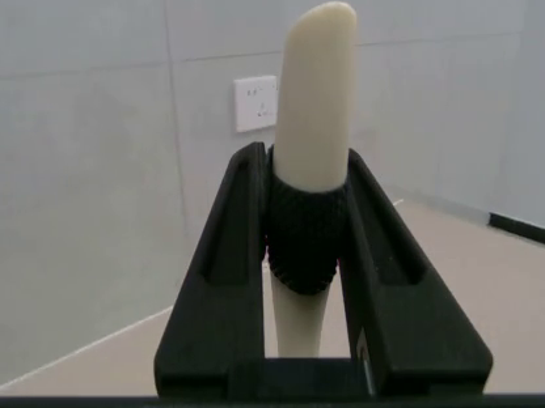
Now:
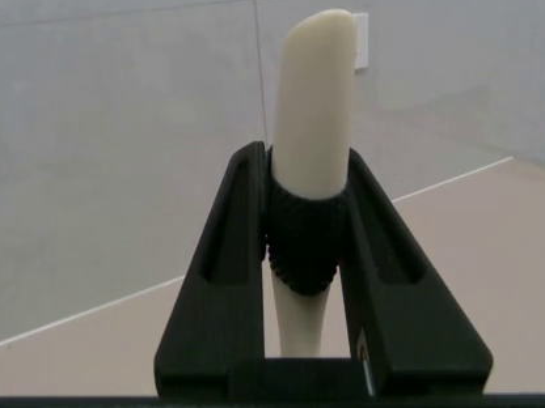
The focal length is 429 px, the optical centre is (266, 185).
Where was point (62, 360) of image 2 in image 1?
out of view
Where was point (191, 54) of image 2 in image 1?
[107, 115]
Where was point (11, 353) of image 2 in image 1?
out of view
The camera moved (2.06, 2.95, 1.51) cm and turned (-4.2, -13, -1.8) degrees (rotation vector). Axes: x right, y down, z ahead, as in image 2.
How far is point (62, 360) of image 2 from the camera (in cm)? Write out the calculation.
Match in image 1: out of view, so can't triangulate
Estimated depth ≈ 48.6 cm
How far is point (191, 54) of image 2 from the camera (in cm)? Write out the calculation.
Match in image 1: (107, 115)
Lens distortion: small
Without the rotation = (107, 115) rotated by (4.2, 13, 1.8) degrees = (212, 84)
Shift in y = 84 − 54 = 30 px
Pixels from centre = 84 − 185 = -101 px
Depth = (focal length × move down − pixels from centre × move ahead) ÷ shift = (429 × 2.95 − (-101) × 1.51) ÷ 30 = (1265.55 − (-152.51)) ÷ 30 = 1418.06 ÷ 30 = 47.3 cm
